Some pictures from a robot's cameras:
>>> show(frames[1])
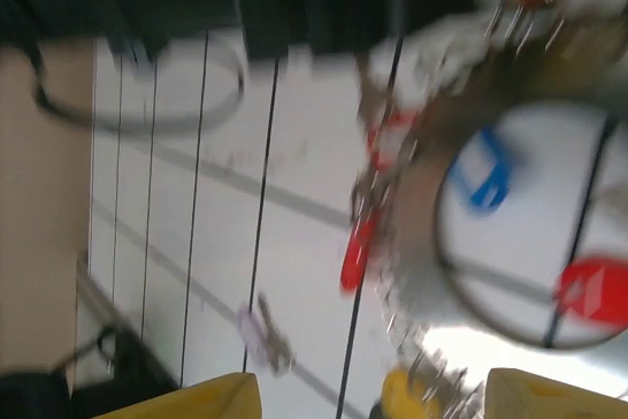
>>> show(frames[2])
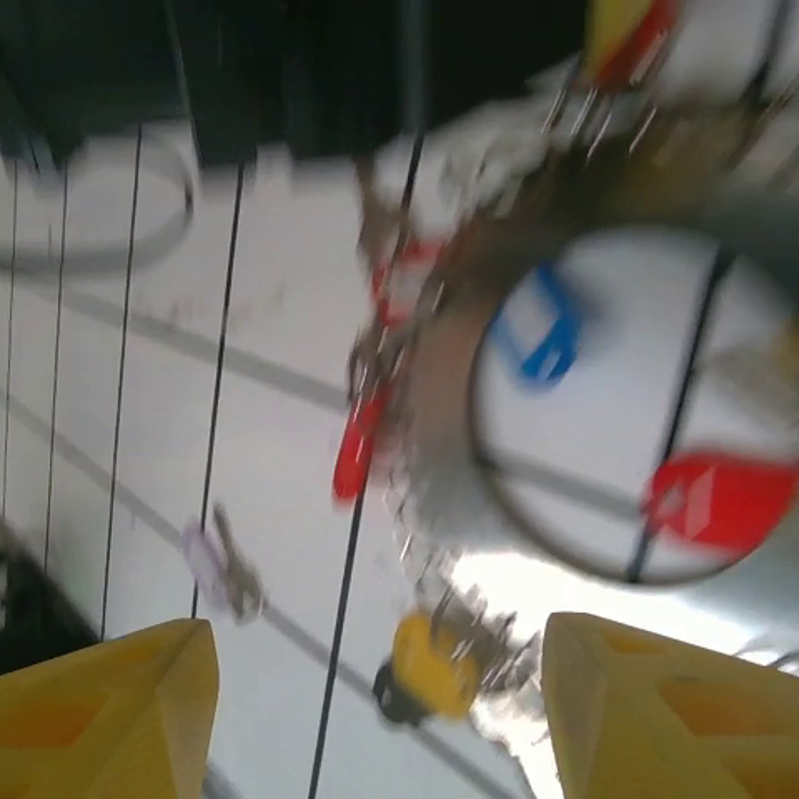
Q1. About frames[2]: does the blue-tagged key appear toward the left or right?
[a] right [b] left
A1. [a]

